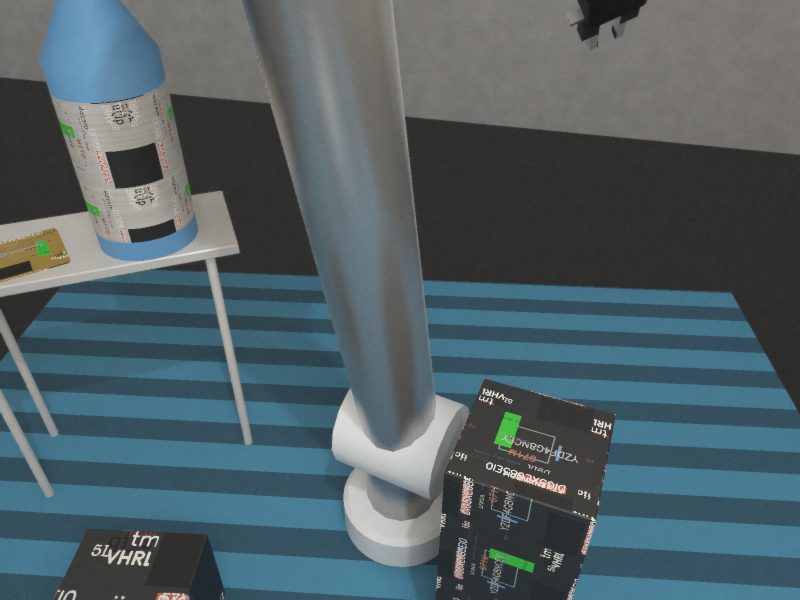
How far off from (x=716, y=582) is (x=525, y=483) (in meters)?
0.271

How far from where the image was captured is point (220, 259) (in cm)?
242.4

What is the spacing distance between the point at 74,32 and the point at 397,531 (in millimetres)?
390

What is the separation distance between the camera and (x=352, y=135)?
25.1cm

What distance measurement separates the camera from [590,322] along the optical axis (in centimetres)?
73.8

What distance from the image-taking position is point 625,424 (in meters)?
0.617

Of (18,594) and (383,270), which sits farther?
(18,594)

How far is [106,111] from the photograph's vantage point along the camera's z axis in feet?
1.272

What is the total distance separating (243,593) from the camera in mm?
485

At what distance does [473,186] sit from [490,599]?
2.607 meters

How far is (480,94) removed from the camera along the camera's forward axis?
132.10 inches

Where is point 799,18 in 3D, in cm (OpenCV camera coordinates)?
(172.6, -121.6, 282.1)

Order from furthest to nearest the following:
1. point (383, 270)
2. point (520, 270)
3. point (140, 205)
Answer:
point (520, 270) > point (140, 205) > point (383, 270)

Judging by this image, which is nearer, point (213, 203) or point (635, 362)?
point (213, 203)

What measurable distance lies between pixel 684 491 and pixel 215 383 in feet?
1.471

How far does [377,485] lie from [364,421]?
7.7 cm

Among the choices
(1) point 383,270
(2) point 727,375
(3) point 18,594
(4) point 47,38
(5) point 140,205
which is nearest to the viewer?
(1) point 383,270

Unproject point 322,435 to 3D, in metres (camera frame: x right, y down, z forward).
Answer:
(-0.072, 0.126, 0.606)

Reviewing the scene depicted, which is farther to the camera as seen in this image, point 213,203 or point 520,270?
point 520,270

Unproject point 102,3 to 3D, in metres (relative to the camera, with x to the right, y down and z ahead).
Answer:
(-0.170, -0.169, 0.373)

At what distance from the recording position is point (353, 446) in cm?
45.3

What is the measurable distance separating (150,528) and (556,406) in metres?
0.354

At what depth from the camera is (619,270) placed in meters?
2.371
